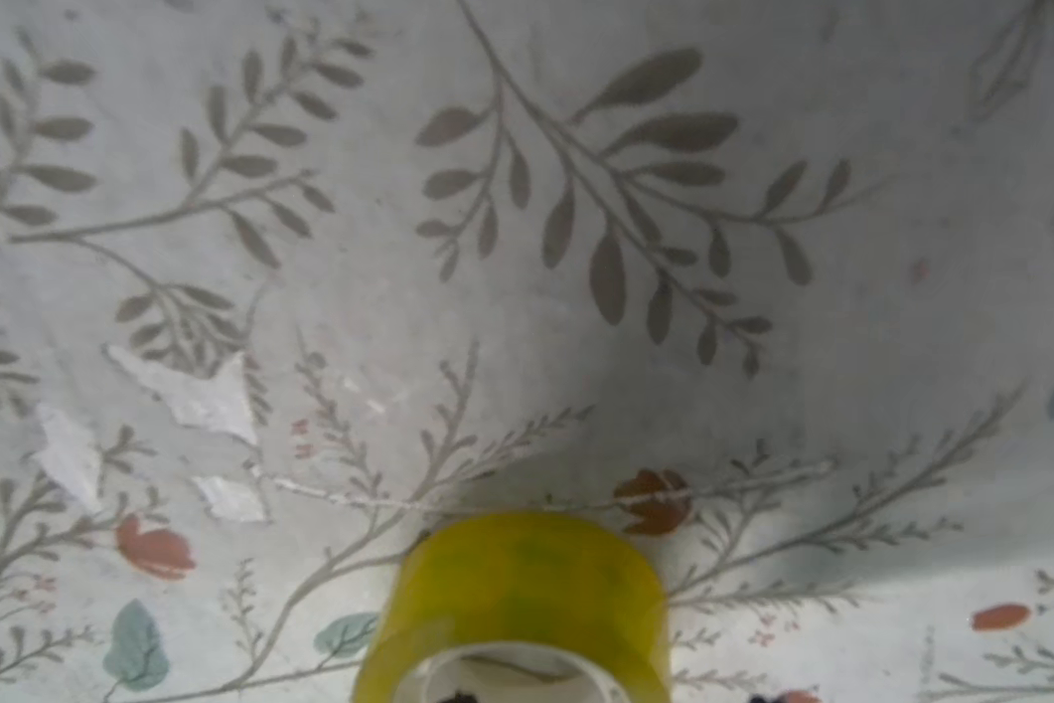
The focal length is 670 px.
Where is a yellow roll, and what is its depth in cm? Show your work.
Location: (523, 621)
Endpoints: (363, 664), (668, 664)
Size in the image = 668 - 363 = 305 px
Real size ~ 4.5 cm
Depth = focal length * real size / size in the image = 670 * 4.5 / 305 = 9.9 cm
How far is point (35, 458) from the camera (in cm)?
10.2
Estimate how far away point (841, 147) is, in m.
0.077
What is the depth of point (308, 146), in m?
0.079
